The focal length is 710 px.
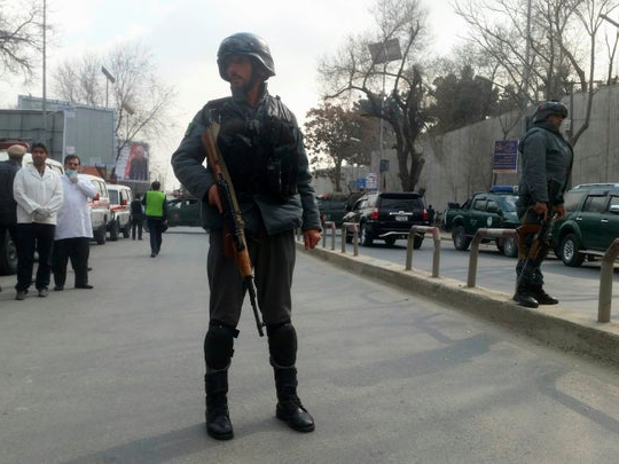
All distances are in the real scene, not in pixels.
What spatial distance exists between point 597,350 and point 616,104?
26.2 meters

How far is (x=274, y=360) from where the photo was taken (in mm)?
3681

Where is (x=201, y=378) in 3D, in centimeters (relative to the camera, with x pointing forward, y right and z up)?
(458, -71, -96)

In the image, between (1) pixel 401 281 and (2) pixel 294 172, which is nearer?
(2) pixel 294 172

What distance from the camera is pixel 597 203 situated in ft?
45.7

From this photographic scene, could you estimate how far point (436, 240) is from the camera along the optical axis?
9100mm

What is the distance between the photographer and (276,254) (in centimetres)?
366

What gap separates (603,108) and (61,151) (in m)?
21.6

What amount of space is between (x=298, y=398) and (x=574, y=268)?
1154 cm

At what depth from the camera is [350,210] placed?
24534 millimetres

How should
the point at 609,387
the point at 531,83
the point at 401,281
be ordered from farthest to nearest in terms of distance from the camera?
the point at 531,83
the point at 401,281
the point at 609,387

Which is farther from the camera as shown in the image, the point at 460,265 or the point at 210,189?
the point at 460,265

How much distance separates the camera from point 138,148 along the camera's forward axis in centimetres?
5820

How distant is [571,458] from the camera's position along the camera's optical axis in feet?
10.8

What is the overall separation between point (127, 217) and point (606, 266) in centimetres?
2277

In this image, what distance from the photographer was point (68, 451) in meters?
3.24

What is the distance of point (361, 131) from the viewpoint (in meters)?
62.3

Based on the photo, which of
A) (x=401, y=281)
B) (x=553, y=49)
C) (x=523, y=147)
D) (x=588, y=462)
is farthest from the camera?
(x=553, y=49)

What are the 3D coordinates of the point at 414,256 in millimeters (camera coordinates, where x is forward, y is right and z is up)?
(16902, 2484, -571)

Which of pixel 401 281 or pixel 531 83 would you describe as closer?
pixel 401 281

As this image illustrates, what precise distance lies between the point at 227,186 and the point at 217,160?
14cm

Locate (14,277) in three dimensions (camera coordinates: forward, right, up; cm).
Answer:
(1082, -459, -71)

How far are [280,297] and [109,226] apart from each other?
65.0ft
